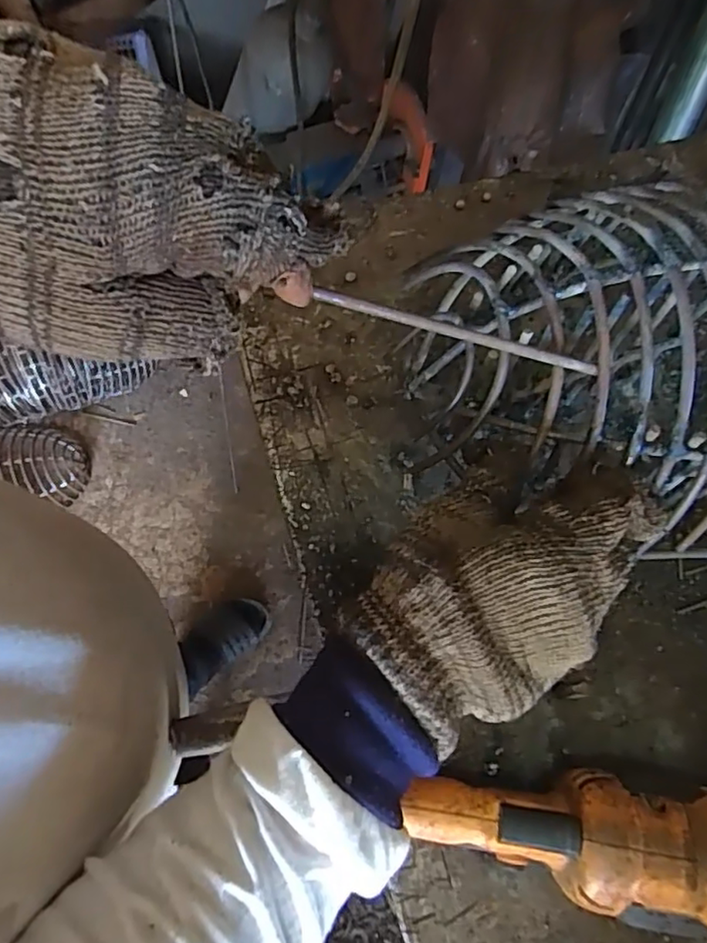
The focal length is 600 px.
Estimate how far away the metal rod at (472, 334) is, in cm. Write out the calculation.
Opposite edges: (314, 292), (597, 372)
True size ≈ 13.0 cm
Size in the image = √((597 - 314)² + (372 - 292)²) = 294 px
Depth = focal length · true size / size in the image = 600 · 13.0 / 294 = 26.5 cm
